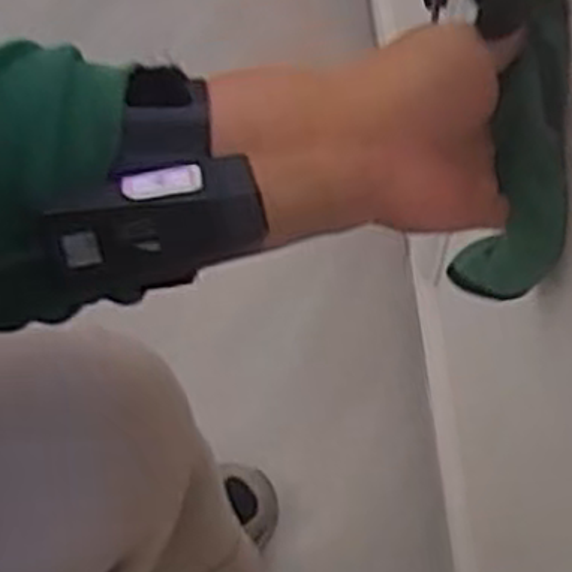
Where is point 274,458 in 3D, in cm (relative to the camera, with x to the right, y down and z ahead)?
(-0.9, 14.8, 93.8)

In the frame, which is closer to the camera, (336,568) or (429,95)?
(429,95)

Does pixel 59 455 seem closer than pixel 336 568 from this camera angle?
Yes

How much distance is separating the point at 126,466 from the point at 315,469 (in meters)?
0.424

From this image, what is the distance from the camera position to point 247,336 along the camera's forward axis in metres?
0.944

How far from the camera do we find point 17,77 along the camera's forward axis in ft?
1.222

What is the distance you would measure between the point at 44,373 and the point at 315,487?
1.483 feet

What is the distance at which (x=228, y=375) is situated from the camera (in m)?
0.948

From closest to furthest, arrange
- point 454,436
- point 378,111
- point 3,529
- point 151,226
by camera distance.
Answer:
point 151,226
point 378,111
point 3,529
point 454,436

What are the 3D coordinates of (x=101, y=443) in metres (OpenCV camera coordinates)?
(-0.088, 0.075, 0.525)

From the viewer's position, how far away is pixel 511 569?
0.870 m

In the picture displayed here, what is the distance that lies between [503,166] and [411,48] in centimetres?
8.6

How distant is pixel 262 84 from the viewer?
0.382m

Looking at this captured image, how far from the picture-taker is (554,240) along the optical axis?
48.1 centimetres

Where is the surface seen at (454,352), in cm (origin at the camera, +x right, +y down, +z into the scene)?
(14.0, 5.5, 88.7)

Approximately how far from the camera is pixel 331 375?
3.063ft

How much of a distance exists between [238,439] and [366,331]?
146 millimetres

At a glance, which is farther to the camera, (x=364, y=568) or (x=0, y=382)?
(x=364, y=568)

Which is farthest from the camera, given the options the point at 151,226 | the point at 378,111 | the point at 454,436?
the point at 454,436

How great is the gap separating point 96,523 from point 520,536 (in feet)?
1.496

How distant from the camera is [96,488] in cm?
52.4

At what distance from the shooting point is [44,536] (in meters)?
0.516

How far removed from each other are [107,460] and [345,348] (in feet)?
1.396
